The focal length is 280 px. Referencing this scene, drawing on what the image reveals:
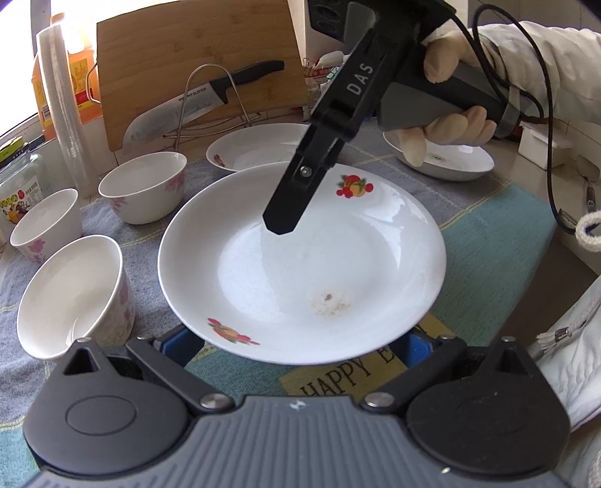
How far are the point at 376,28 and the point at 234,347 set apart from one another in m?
0.170

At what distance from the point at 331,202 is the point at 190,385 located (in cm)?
17.6

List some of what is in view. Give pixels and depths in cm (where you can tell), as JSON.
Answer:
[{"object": "knife", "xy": [188, 113], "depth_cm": 37.5}, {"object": "white plate", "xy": [301, 270], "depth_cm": 17.6}, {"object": "glass jar", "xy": [23, 184]}, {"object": "cutting board", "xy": [188, 37], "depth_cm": 33.2}, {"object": "grey checked cloth", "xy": [488, 240], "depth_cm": 25.0}]

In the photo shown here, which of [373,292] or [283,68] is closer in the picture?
[373,292]

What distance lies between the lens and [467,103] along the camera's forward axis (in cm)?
15.0

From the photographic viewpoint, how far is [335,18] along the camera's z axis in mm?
152

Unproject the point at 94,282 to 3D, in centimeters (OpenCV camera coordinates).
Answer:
(-16.9, 2.5, 18.8)

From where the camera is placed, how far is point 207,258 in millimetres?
176

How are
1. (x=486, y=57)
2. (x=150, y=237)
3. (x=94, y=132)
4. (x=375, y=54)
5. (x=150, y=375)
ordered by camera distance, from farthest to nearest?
1. (x=94, y=132)
2. (x=150, y=237)
3. (x=486, y=57)
4. (x=375, y=54)
5. (x=150, y=375)

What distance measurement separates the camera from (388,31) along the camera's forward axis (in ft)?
0.354

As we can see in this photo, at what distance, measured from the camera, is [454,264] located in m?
0.226

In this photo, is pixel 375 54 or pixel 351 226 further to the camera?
pixel 351 226

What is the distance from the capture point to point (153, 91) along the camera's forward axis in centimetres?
34.2

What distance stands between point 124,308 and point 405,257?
183 mm

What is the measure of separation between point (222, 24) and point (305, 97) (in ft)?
0.675

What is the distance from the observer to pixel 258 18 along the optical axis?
364 mm

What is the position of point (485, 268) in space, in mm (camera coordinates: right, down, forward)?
(175, 15, 221)

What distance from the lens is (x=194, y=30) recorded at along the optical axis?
33.1cm
